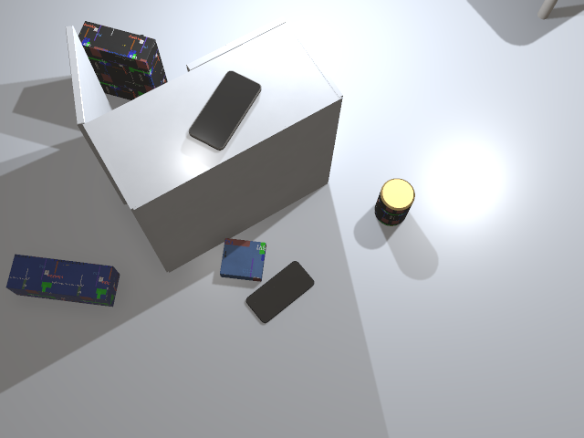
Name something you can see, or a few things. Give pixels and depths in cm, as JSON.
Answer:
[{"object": "phone", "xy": [279, 291], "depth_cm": 152.0}]

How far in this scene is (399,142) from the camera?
65.11 inches

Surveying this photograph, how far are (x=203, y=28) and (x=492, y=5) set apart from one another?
0.735m

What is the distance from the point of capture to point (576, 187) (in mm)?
1623

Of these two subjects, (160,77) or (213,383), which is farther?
(160,77)

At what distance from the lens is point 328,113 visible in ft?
4.158

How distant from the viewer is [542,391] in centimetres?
146.6

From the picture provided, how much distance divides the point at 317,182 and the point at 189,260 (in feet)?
1.089

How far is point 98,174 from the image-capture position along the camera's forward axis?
1613mm

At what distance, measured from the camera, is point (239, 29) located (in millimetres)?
1751

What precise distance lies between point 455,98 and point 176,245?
77.1cm

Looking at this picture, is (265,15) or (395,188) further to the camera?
(265,15)

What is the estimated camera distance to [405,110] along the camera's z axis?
168.3cm

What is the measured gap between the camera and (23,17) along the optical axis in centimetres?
175.2

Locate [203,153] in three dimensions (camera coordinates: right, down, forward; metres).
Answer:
(-0.151, -0.112, 1.201)

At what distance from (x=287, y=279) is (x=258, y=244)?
0.101 m

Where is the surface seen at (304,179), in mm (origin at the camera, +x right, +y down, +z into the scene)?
(26, -85, 1501)

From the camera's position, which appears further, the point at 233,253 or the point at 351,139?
the point at 351,139
